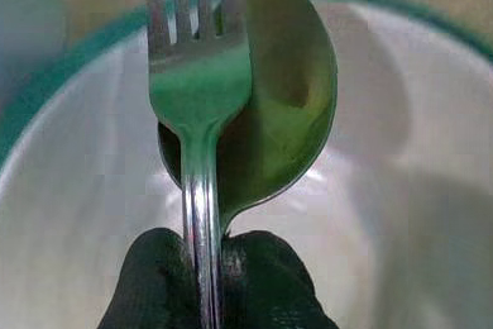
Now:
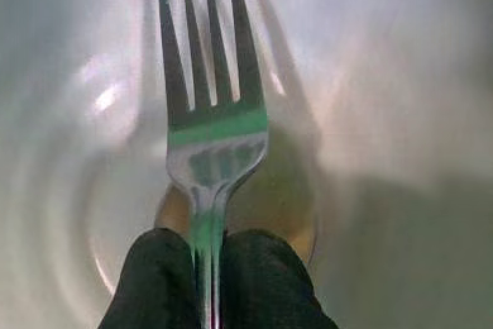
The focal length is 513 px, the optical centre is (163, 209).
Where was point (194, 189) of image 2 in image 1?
moved
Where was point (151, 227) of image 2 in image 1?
hidden
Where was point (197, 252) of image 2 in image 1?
on the gripper
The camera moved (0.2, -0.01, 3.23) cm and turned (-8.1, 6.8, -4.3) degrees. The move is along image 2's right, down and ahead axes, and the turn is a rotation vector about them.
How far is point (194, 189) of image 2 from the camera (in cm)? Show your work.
In image 1: it moved, so can't triangulate
Estimated depth: about 12.1 cm
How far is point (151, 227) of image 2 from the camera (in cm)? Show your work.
In image 1: hidden, so can't triangulate
Estimated depth: about 14.9 cm
